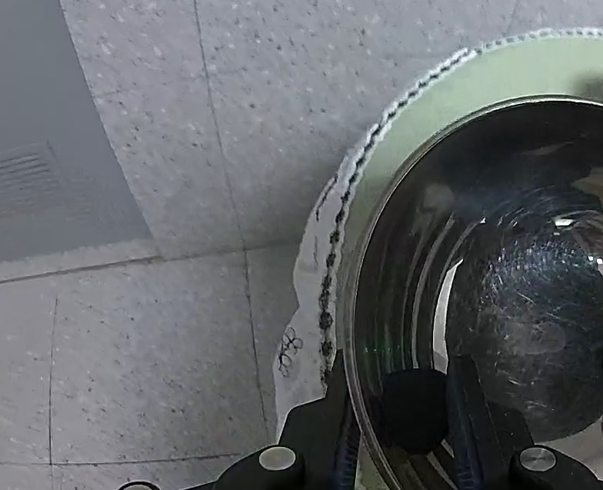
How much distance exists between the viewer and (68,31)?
878 millimetres

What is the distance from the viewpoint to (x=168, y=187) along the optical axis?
4.074ft

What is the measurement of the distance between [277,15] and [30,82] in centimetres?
60.2

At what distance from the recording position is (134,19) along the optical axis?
864mm

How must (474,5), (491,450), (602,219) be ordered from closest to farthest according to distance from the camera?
1. (491,450)
2. (602,219)
3. (474,5)

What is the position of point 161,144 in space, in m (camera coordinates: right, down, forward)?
(-0.348, -0.240, 1.129)

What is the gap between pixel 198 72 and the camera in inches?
38.73

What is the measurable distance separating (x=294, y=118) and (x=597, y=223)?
1.009 meters

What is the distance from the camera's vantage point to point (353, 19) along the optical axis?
910mm

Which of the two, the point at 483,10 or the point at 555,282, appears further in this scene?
the point at 483,10

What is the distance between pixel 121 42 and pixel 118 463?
3.241 feet

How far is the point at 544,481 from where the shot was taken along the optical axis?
0.068 metres

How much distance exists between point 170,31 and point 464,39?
0.635 metres

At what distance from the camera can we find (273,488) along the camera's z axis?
77 mm

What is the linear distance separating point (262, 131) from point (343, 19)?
33.9cm

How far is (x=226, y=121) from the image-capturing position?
1.100 meters

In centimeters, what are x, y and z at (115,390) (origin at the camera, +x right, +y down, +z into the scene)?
(-51.8, 38.5, 120.2)

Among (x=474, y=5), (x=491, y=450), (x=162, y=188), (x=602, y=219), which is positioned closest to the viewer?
(x=491, y=450)

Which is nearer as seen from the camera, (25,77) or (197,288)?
(25,77)

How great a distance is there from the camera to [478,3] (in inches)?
34.65

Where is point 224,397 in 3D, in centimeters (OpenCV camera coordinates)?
(-20.8, 38.4, 118.2)

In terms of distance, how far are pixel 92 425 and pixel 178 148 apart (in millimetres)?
755

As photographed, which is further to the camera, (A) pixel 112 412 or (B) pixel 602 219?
(A) pixel 112 412
